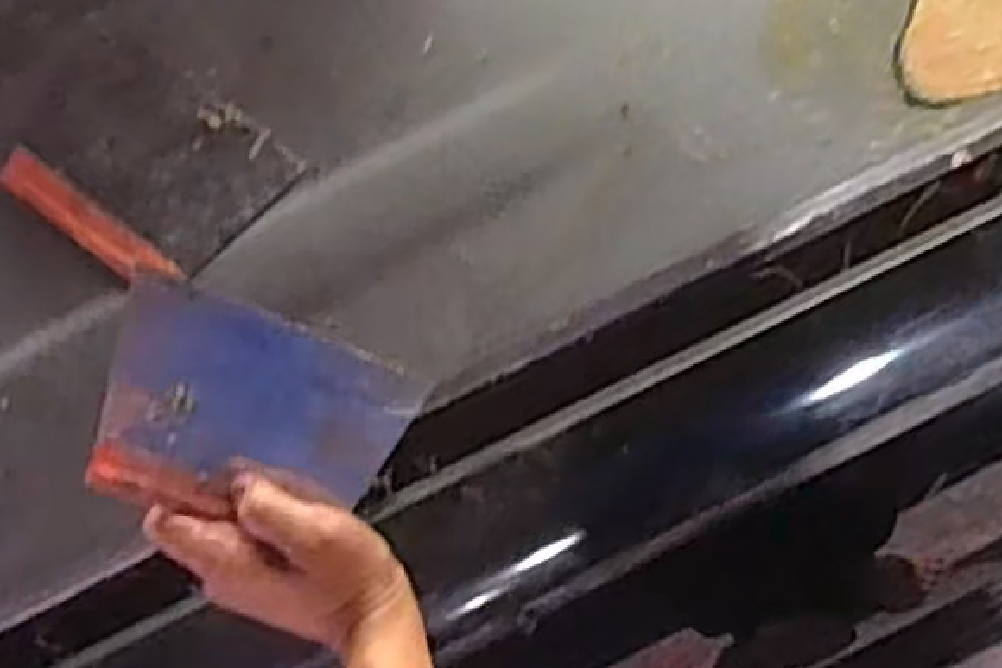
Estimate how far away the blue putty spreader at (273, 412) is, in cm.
56.2
